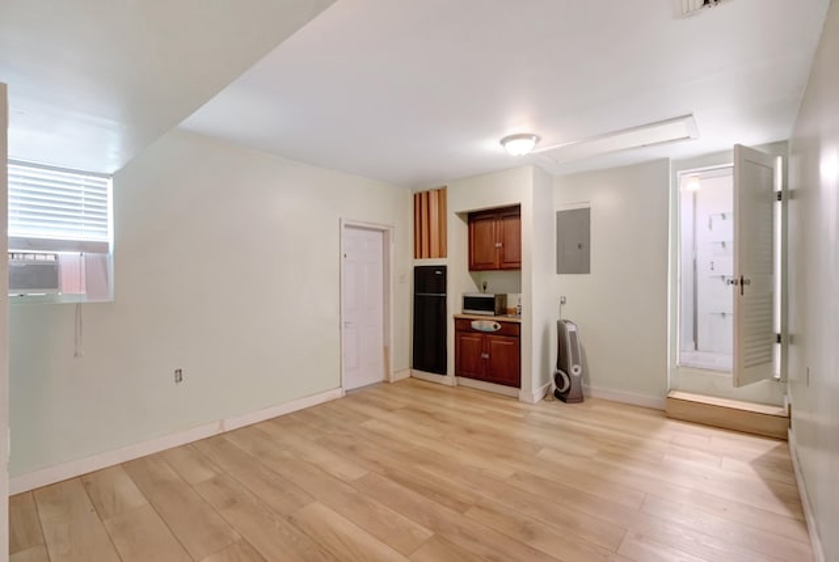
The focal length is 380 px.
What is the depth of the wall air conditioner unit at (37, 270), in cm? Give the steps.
Opposite edges: (8, 273), (59, 273)
True span ~ 35.6 cm
Apparent span = 59 - 8 = 51 px
Depth = focal length * true span / apparent span = 380 * 35.6 / 51 = 265.3 cm
